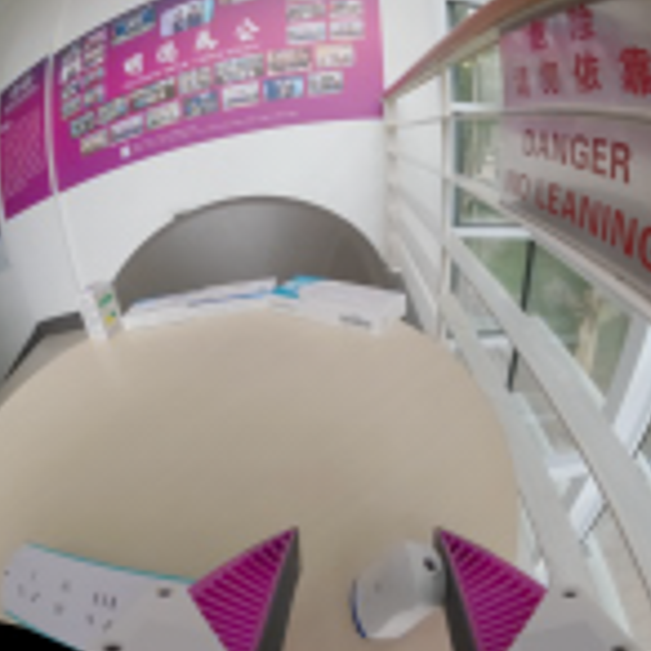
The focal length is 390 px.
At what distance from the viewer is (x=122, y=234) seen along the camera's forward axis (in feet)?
7.665

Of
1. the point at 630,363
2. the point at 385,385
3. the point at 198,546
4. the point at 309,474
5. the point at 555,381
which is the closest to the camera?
the point at 198,546

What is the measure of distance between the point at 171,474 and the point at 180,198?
7.608ft

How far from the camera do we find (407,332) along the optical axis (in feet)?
1.336

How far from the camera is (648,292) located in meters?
0.243

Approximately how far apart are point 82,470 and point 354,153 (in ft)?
7.103

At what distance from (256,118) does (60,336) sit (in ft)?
7.114

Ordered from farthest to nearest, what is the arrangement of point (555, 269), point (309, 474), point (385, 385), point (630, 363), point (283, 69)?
1. point (555, 269)
2. point (283, 69)
3. point (630, 363)
4. point (385, 385)
5. point (309, 474)

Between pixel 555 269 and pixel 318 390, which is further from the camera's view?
pixel 555 269

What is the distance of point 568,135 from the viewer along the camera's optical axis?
33.1cm

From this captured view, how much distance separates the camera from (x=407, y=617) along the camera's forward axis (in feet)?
0.409

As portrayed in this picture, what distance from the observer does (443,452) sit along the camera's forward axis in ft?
0.831

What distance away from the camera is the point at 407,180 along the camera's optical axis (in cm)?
213.8

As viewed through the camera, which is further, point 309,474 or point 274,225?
point 274,225

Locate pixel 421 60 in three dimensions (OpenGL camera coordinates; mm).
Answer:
(235, 769, -886)

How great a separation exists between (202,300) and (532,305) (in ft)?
8.773

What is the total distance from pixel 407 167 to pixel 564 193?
191.7cm

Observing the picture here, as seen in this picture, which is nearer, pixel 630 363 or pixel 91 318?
pixel 91 318

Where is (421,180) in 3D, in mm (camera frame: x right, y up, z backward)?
(527, 859, -2115)

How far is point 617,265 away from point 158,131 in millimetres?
2444

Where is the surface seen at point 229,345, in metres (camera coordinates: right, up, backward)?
(-0.105, -0.019, -0.418)

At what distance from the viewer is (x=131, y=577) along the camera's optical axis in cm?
15.7

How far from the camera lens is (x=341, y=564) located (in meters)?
0.187
